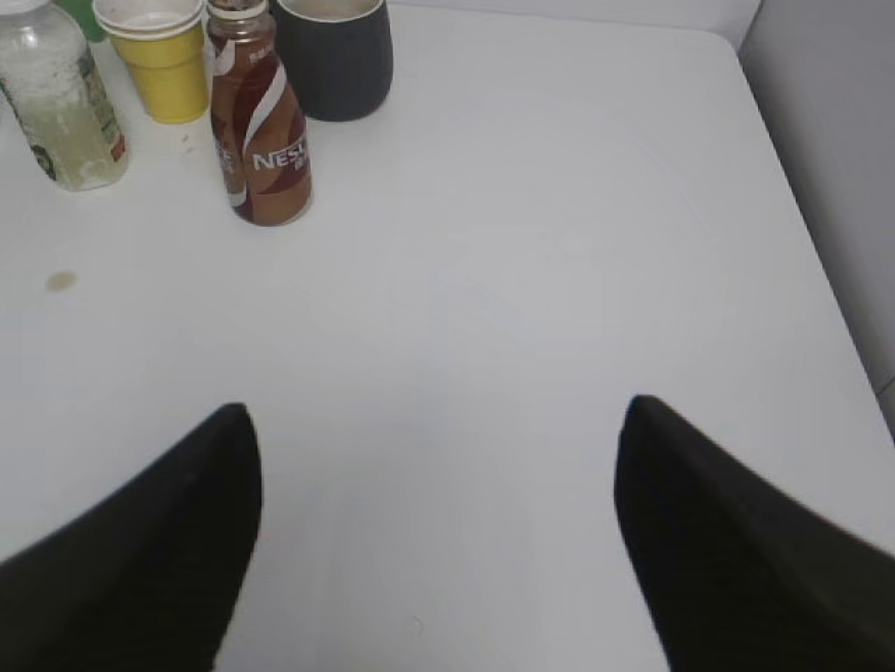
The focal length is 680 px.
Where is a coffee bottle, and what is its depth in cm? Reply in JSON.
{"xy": [256, 112], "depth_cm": 39.1}
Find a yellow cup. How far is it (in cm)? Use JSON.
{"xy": [165, 66], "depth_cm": 47.5}
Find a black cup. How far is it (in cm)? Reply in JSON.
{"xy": [333, 42], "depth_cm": 47.7}
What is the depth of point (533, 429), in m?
0.384
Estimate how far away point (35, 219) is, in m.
0.447
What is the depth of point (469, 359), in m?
0.408
